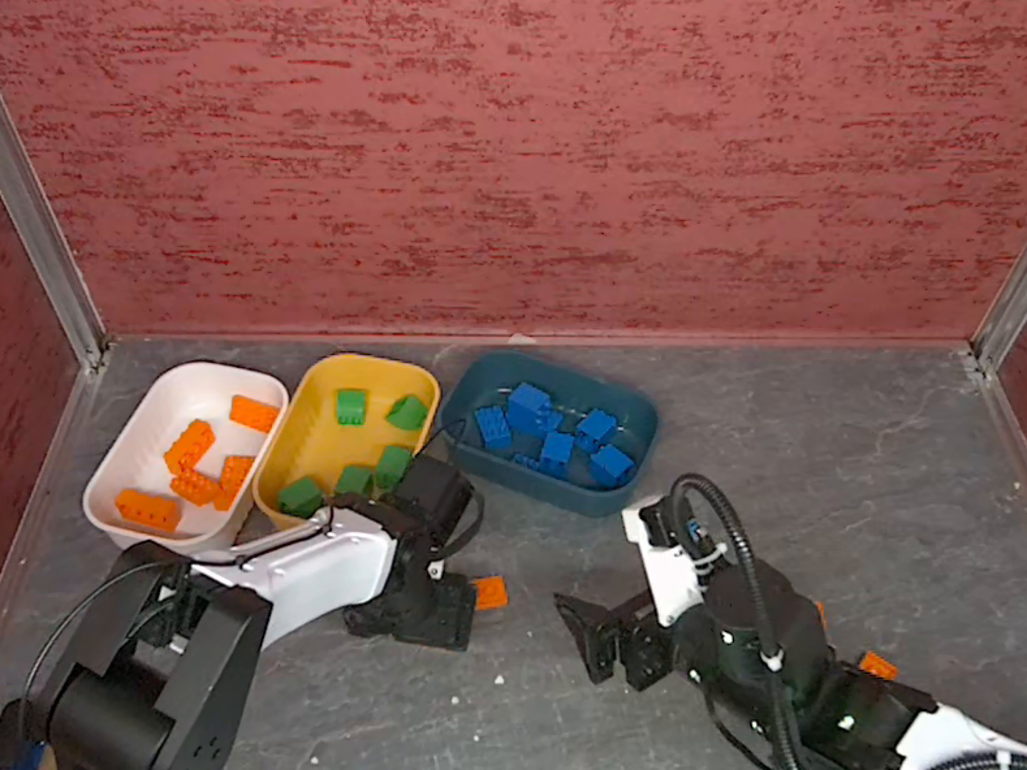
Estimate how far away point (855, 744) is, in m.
0.59
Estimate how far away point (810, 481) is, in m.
1.10
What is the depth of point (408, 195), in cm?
109.0
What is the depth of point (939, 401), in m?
1.18
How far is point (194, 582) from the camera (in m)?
0.55
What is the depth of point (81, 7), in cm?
92.7
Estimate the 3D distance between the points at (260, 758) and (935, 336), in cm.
99.4
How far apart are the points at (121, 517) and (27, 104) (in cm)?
45.7
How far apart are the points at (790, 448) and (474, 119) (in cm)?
53.2
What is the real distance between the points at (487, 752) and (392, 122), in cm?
65.8
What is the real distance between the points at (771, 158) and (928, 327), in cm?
38.4
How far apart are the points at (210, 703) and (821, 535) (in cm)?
75.7
